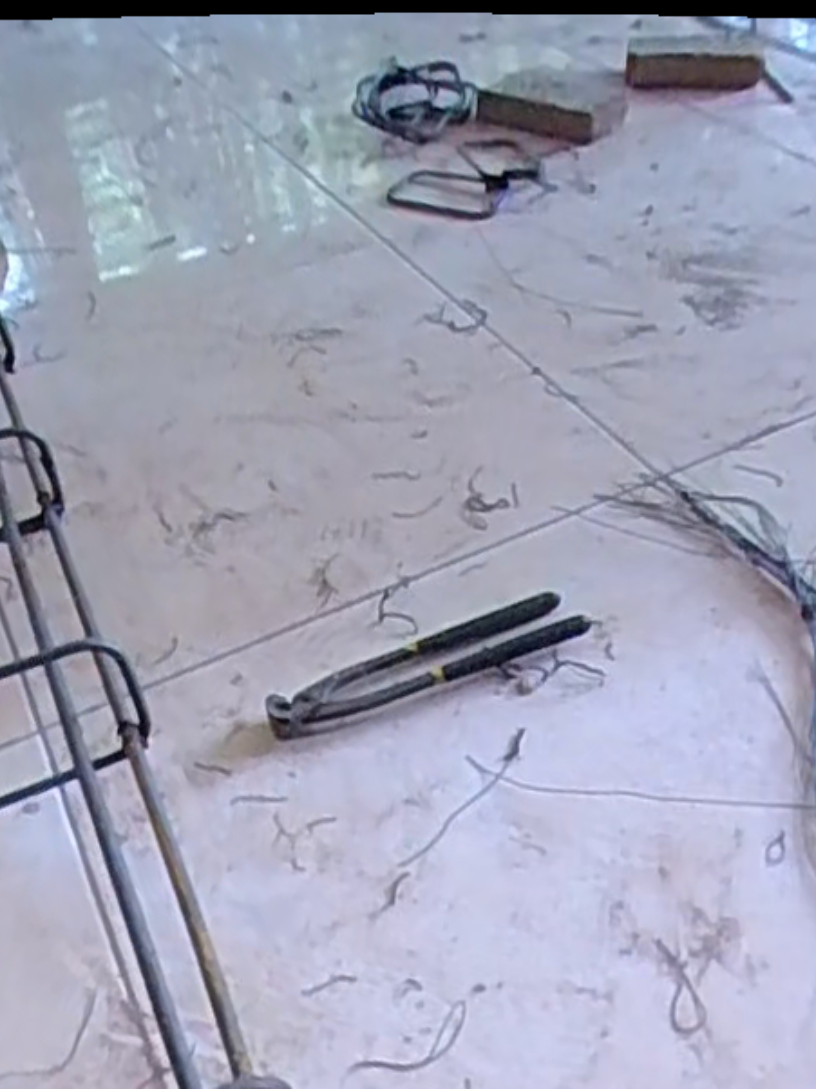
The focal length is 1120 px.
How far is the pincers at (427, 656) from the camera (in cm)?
75.6
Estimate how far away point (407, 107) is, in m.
1.184
